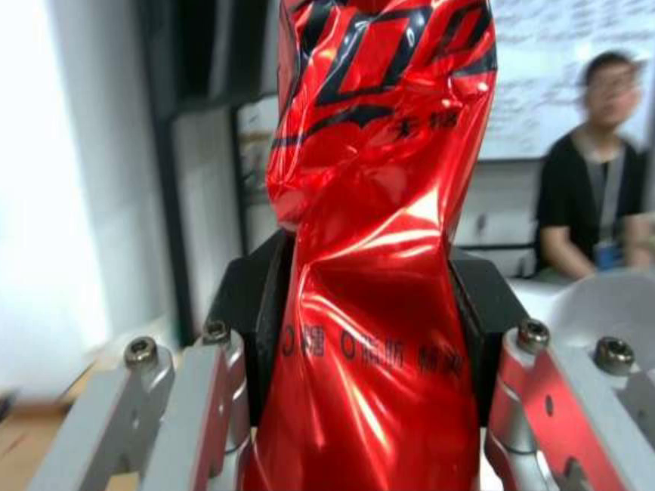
### Let me know the depth of the surface at (61, 152). I need it in inches.
24.0

### Depth ordering question: the surface at (75, 45) in front of the surface at (480, 180) relative to the camera?
Yep

### Checking: how far is the surface at (94, 320) from my camera right now (inches)?
27.1

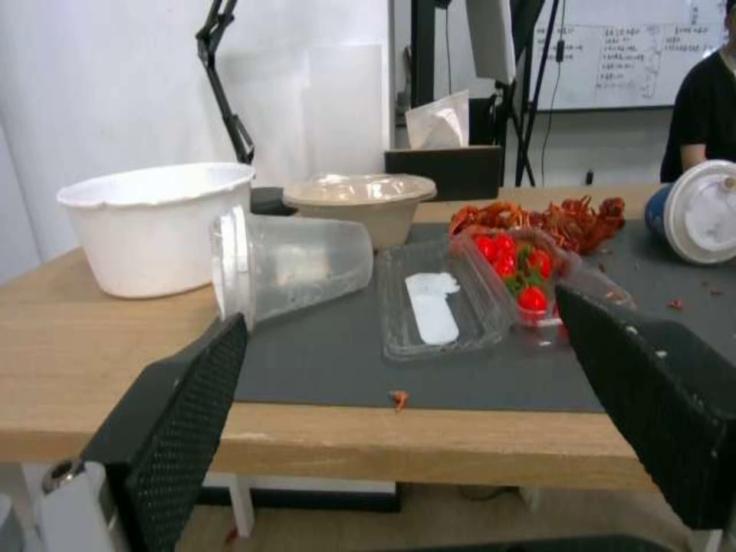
### Let me know the depth of the surface at (205, 60). I need it in inches.
29.5

### Depth ordering question: the surface at (319, 77) in front of the surface at (702, 202) relative to the camera?
Nope

### Checking: how far is the surface at (623, 116) from my camera right now (inches)?
102.3

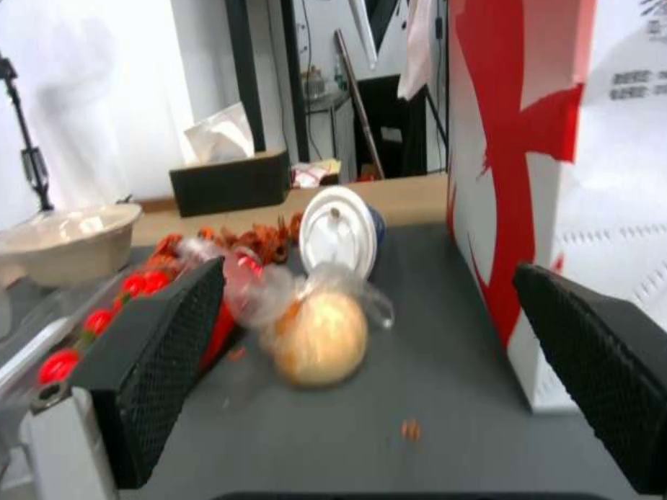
### Let me know the depth of the surface at (606, 423). I need it in inches.
3.2

### Depth ordering question: the surface at (102, 299) in front of the surface at (239, 362) relative to the camera?
Nope

### Checking: how far is the surface at (564, 118) from my camera right now (inches)?
7.3

